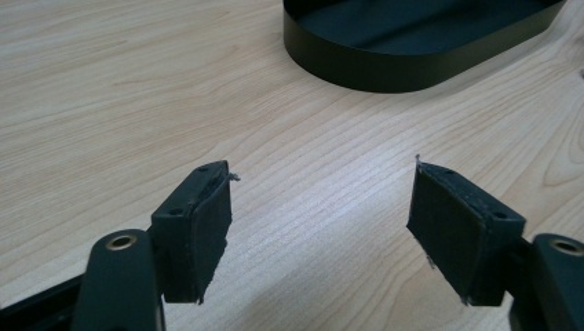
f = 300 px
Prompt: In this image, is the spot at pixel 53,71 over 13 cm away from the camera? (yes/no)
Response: Yes

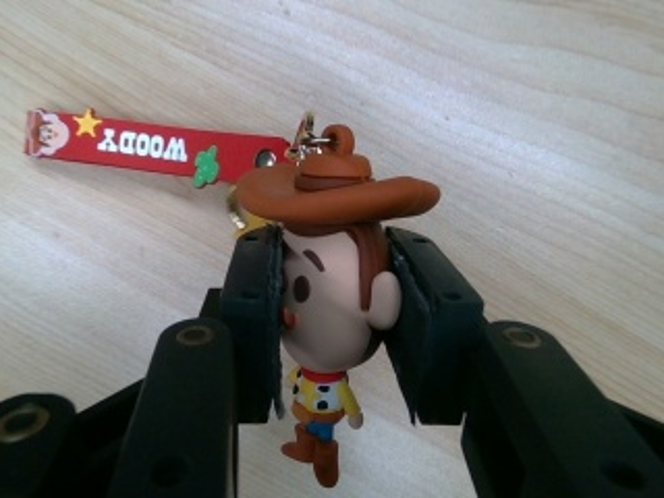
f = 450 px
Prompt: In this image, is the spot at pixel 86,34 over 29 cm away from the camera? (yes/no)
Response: No

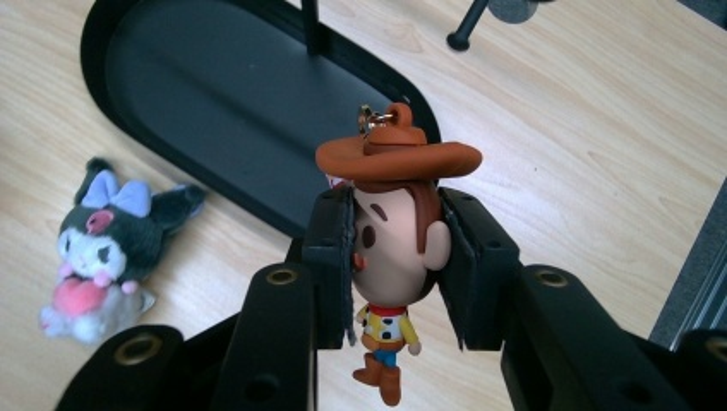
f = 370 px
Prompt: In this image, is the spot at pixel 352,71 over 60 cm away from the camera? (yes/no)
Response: No

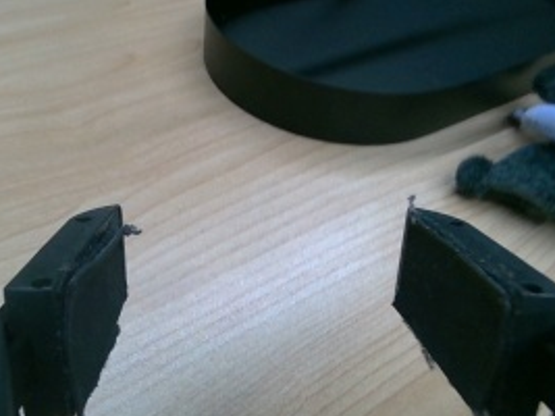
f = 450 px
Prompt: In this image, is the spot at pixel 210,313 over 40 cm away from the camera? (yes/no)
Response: No

